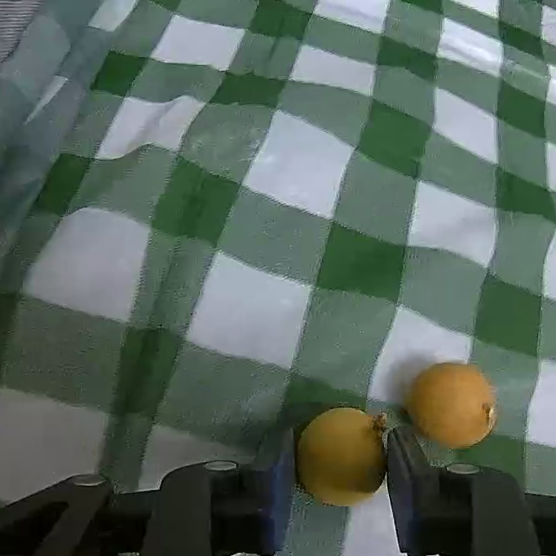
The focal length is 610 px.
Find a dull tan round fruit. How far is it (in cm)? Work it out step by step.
Location: (452, 399)
Edges: (421, 372), (485, 436)
Size in the image = √((485 − 421)² + (436 − 372)²) = 91 px
Actual size ≈ 2.8 cm
Depth = focal length × actual size ÷ size in the image = 610 × 2.8 ÷ 91 = 18.8 cm
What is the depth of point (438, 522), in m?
0.097
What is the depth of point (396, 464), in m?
0.126
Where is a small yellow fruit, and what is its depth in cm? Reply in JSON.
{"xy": [340, 447], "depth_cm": 14.3}
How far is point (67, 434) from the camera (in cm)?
15.0
